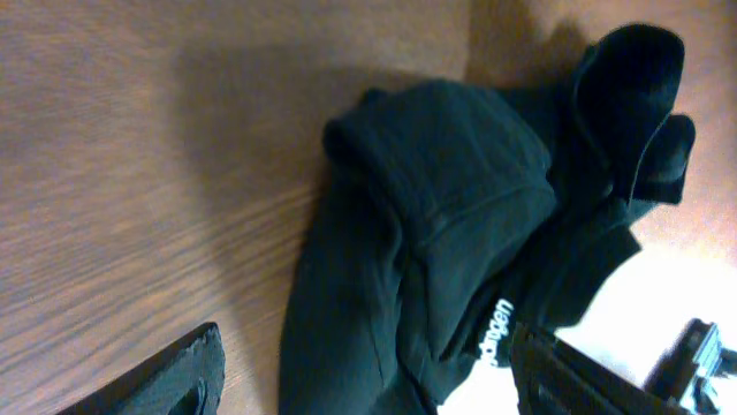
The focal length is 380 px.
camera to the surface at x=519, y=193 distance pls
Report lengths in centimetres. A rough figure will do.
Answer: 17 cm
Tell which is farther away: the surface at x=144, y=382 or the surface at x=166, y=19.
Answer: The surface at x=166, y=19
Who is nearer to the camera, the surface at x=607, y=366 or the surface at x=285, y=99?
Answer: The surface at x=285, y=99
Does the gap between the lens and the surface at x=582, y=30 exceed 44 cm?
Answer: No
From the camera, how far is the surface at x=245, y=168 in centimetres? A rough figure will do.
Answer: 16 cm
